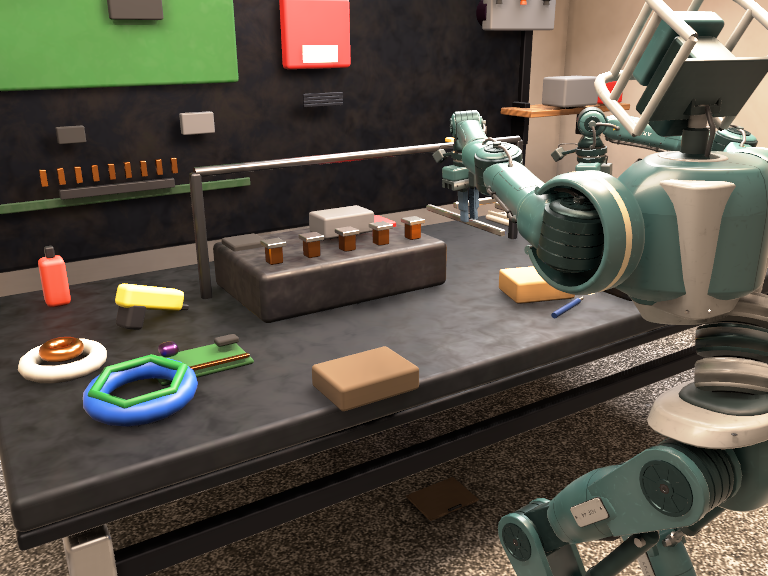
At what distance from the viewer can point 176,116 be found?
2385mm

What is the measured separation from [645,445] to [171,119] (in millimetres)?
1961

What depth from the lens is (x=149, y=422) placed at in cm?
127.0

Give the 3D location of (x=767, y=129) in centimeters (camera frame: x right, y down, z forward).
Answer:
(181.8, -75.2, 333.5)

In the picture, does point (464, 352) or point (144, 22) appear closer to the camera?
point (464, 352)

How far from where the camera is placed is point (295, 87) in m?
2.582

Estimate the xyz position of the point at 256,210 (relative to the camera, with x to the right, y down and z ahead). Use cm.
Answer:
(-47.8, -29.1, 263.7)

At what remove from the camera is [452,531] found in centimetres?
199.7

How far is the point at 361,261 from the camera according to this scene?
1.814m

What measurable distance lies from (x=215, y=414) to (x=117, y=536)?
0.926 metres

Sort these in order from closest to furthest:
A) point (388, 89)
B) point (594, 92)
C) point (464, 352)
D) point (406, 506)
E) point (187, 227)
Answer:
point (464, 352) → point (406, 506) → point (187, 227) → point (388, 89) → point (594, 92)

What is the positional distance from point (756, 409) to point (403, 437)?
1.554 m

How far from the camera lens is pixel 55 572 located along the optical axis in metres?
1.852

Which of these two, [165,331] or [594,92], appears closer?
[165,331]

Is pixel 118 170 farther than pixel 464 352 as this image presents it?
Yes

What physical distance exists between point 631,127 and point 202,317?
113.5 centimetres

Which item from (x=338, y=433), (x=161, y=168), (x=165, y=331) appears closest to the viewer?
(x=338, y=433)

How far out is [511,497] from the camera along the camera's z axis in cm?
214.3

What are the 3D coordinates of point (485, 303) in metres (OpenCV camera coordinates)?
(0.268, 0.041, 1.855)

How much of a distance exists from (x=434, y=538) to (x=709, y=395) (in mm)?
1091

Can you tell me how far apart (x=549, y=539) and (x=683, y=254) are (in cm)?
60.1

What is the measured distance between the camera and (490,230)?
156.7 cm

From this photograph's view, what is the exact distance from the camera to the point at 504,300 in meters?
1.876
